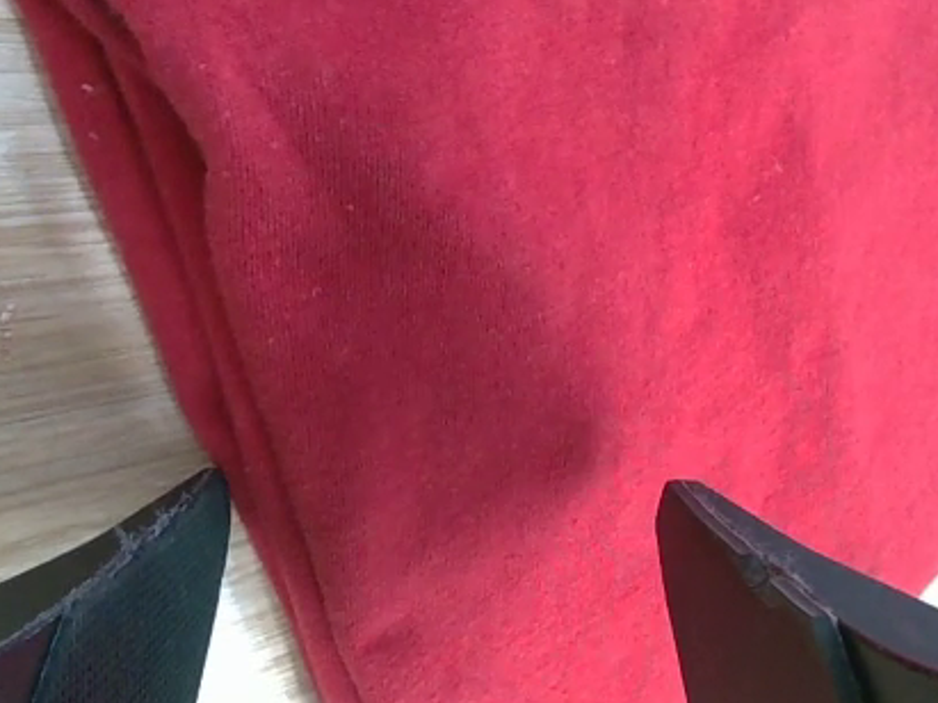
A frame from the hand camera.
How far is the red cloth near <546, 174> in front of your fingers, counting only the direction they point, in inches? That'd be 1.1 inches.
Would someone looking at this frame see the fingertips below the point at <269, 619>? No.
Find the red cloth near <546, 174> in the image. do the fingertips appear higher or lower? In the image, the fingertips appear lower than the red cloth near <546, 174>.
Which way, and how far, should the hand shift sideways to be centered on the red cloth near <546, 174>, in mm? Probably 15 millimeters to the right.
